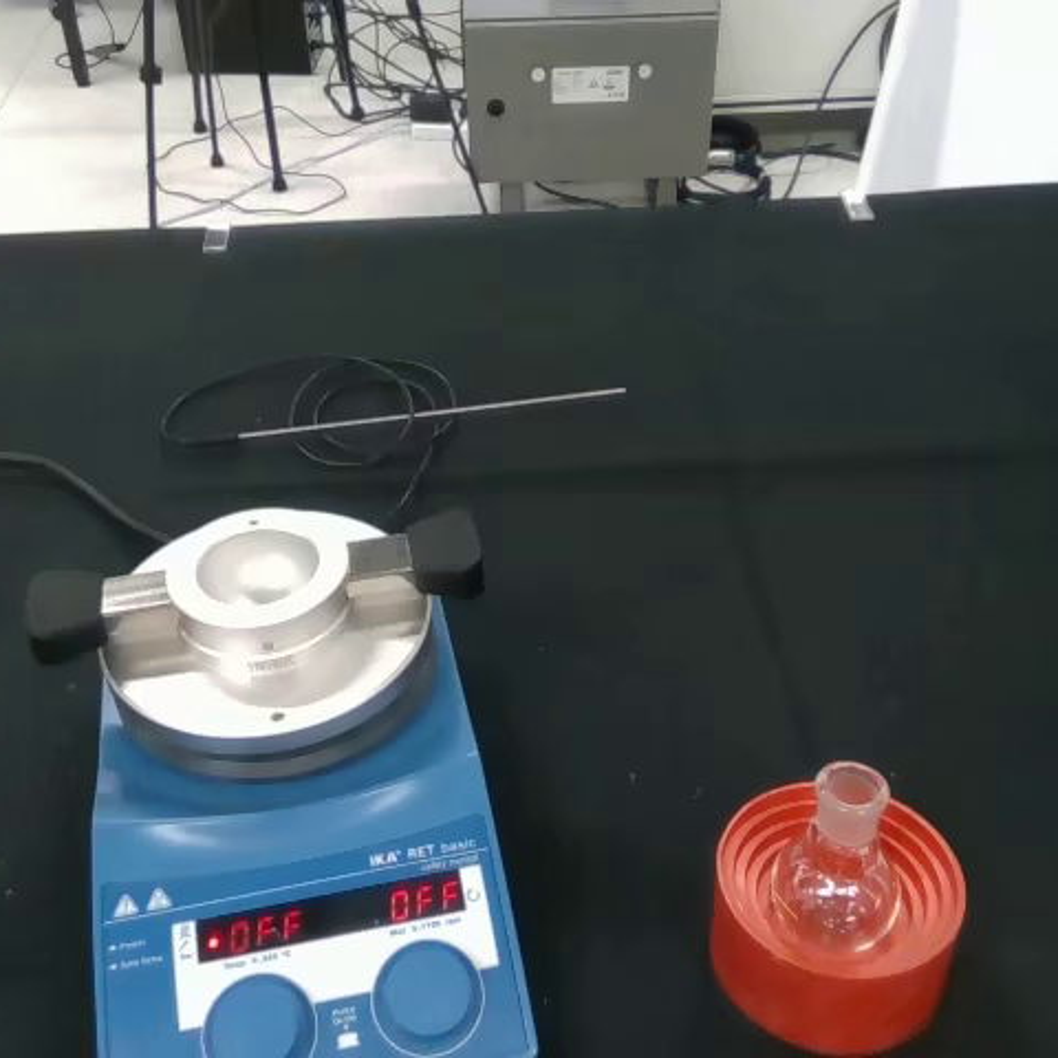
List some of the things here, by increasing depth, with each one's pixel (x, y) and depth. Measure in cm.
red plastic flask holder: [873, 1001]; 50.1 cm
blue hotplate stirrer: [296, 840]; 53.6 cm
gray metal box: [556, 89]; 221.0 cm

